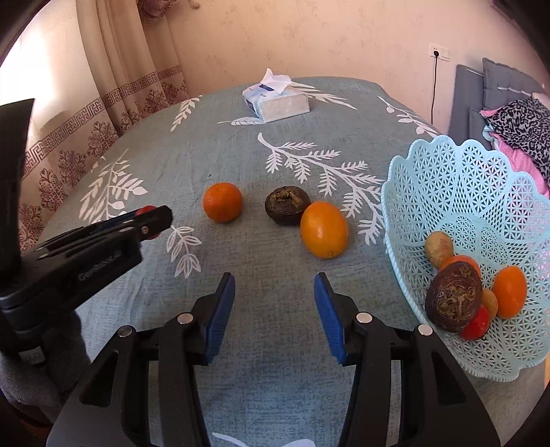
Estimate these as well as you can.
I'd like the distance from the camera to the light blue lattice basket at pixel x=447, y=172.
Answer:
15.5 centimetres
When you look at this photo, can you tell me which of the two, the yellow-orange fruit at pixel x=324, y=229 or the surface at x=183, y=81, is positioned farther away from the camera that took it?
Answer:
The surface at x=183, y=81
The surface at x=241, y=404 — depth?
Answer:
9.7 centimetres
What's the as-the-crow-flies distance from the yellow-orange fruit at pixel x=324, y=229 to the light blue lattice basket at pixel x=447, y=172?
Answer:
15.3 centimetres
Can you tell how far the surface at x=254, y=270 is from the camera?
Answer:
16.5 centimetres
